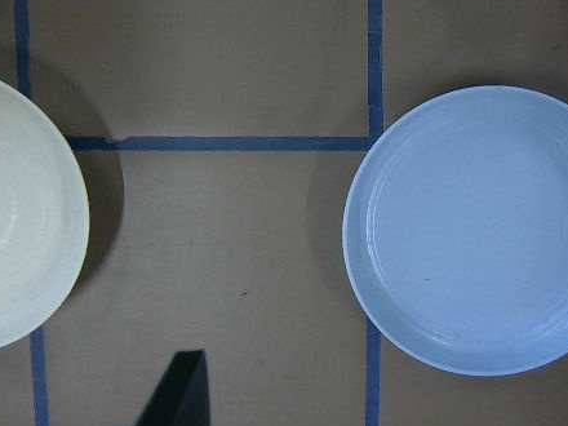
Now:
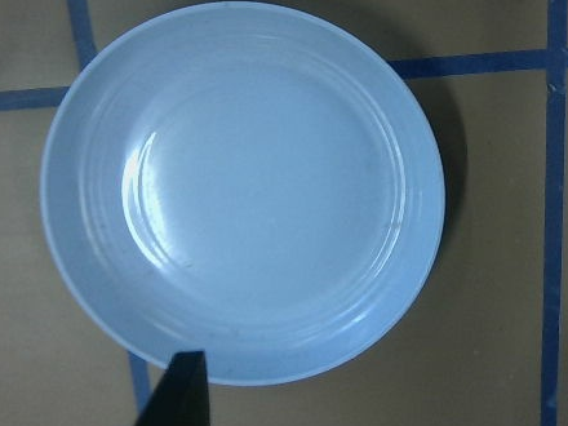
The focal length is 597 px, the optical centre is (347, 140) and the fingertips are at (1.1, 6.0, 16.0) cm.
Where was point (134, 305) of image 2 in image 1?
[387, 306]
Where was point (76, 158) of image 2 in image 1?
[365, 190]
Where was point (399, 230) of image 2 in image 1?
out of view
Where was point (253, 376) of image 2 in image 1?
[475, 368]
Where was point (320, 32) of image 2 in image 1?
[560, 112]
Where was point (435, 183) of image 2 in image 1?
out of view
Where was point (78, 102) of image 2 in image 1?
[378, 149]
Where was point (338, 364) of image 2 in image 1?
[542, 365]
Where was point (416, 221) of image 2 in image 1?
out of view
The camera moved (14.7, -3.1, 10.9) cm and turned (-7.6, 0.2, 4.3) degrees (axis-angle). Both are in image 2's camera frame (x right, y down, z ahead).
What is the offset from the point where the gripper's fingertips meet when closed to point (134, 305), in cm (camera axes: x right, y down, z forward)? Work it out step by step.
Match in image 1: (387, 306)
Lens distortion: small
Without the rotation = (387, 306) rotated by (7.6, -0.2, -4.3) degrees = (393, 220)
Parallax in x = 393 − 134 = 259 px
Pixels from centre = 393 − 347 = 46 px
Depth = (focal length × move right − pixels from centre × move ahead) ÷ parallax = (597 × 14.7 − 46 × 10.9) ÷ 259 = (8775.9 − 501.4) ÷ 259 = 8274.5 ÷ 259 = 31.9 cm
Right of the camera = (x − centre x) × depth ÷ focal length = (134 − 347) × 31.9 ÷ 597 = -11.4 cm
Down from the camera = (y − centre y) × depth ÷ focal length = (305 − 140) × 31.9 ÷ 597 = 8.8 cm
Offset = (right, down, depth) − fingertips = (-11.4, 8.8, 31.9) − (1.1, 6.0, 16.0) = (-12.5, 2.8, 15.9) cm
Would the fingertips close on that exact spot? no
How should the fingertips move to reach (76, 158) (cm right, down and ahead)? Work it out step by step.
Match in image 1: (365, 190)
Lens distortion: small
Without the rotation = (365, 190) rotated by (7.6, -0.2, -4.3) degrees = (364, 109)
Parallax in x = 364 − 76 = 288 px
Pixels from centre = 364 − 347 = 17 px
Depth = (focal length × move right − pixels from centre × move ahead) ÷ parallax = (597 × 14.7 − 17 × 10.9) ÷ 288 = (8775.9 − 185.3) ÷ 288 = 8590.6 ÷ 288 = 29.8 cm
Right of the camera = (x − centre x) × depth ÷ focal length = (76 − 347) × 29.8 ÷ 597 = -13.5 cm
Down from the camera = (y − centre y) × depth ÷ focal length = (158 − 140) × 29.8 ÷ 597 = 0.9 cm
Offset = (right, down, depth) − fingertips = (-13.5, 0.9, 29.8) − (1.1, 6.0, 16.0) = (-14.6, -5.1, 13.8) cm
Would the fingertips close on that exact spot? no
